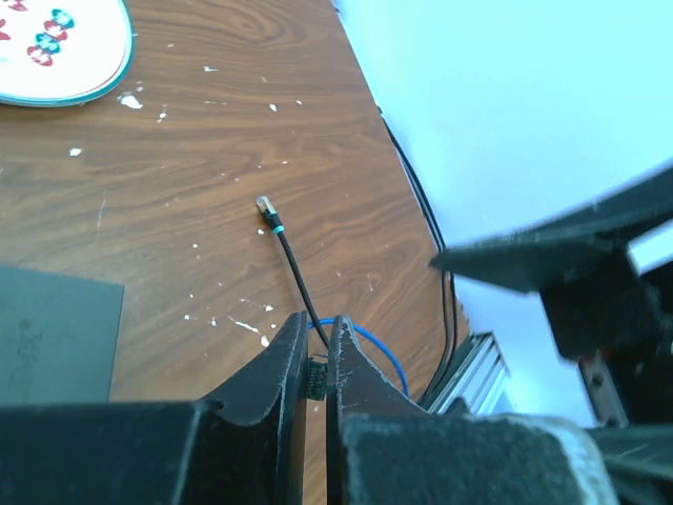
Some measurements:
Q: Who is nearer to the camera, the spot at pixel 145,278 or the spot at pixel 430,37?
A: For the spot at pixel 145,278 versus the spot at pixel 430,37, closer to the camera is the spot at pixel 145,278.
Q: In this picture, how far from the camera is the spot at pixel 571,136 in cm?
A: Measured from the camera, the spot at pixel 571,136 is 62.9 centimetres away.
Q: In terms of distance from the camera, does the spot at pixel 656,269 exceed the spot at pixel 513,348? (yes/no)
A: no
